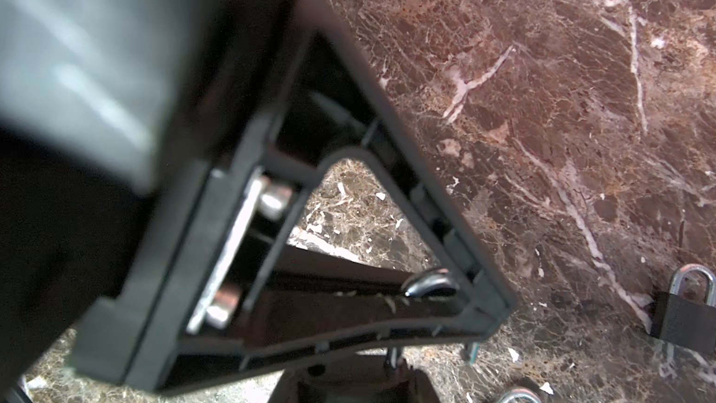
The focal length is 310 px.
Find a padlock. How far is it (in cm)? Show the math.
Pixel: (686, 323)
Edge pixels: (680, 346), (704, 267)
Size in the image = √((704 − 680)² + (346 − 267)²) = 83 px
Real size ≈ 5.0 cm
Distance = focal length × real size ÷ size in the image = 310 × 5.0 ÷ 83 = 18.7 cm
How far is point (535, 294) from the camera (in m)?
0.212
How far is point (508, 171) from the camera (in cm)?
22.0
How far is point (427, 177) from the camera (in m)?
0.054
